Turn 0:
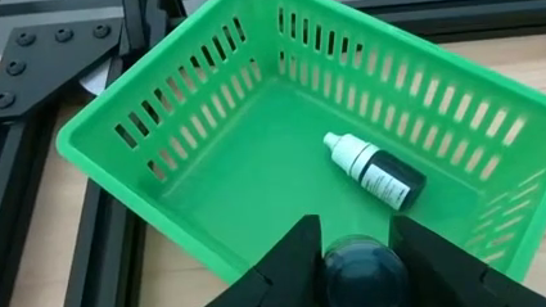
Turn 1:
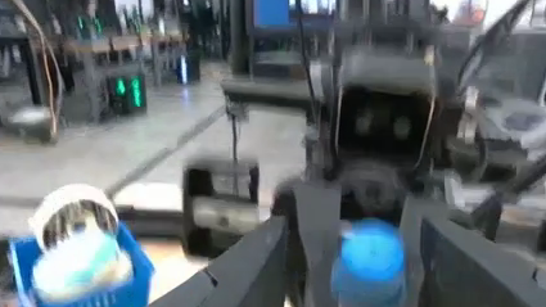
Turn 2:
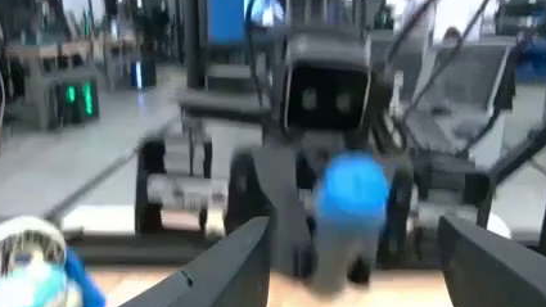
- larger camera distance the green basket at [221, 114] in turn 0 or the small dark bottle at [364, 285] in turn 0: the green basket
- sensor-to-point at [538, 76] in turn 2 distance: 492.0 cm
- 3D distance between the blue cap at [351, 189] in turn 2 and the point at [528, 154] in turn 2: 49.0 cm
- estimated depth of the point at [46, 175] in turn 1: 310.9 cm
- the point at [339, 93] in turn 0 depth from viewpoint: 20.3 cm
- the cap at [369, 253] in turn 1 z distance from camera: 9.8 cm
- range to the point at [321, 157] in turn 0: 19.8 cm
